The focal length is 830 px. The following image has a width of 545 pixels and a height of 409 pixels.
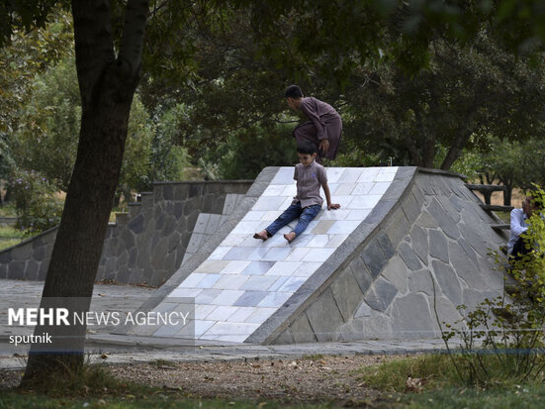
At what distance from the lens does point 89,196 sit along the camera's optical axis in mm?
5957

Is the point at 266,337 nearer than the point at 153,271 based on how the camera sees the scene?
Yes

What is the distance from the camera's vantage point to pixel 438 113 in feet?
72.3

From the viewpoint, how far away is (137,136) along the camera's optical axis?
39.8 meters

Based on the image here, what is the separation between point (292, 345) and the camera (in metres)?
8.84

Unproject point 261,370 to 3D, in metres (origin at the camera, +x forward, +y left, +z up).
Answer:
(7.15, 0.09, -1.43)

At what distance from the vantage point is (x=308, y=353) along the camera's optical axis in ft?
26.3

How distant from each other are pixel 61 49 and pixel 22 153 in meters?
23.3

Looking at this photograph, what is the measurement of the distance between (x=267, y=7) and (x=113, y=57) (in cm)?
159

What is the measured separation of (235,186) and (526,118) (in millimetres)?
9876

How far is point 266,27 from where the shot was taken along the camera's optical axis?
7.13 metres

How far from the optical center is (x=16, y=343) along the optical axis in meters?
7.97

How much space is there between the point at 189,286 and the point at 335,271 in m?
1.98

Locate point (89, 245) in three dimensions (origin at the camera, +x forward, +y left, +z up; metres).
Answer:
(5.97, 1.31, -0.29)

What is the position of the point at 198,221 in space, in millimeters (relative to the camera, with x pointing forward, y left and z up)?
(15524, 1380, -313)

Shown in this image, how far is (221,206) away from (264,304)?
6260 mm

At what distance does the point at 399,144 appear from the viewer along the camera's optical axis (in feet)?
85.6

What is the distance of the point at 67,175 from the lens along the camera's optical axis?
38515 millimetres

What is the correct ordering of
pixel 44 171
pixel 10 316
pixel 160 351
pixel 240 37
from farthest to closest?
pixel 44 171
pixel 240 37
pixel 10 316
pixel 160 351

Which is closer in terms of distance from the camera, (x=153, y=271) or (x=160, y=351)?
(x=160, y=351)

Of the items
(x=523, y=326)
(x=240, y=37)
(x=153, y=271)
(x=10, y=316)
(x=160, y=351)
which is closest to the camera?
(x=523, y=326)

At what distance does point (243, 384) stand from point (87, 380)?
122cm

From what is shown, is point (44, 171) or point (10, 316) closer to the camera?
point (10, 316)
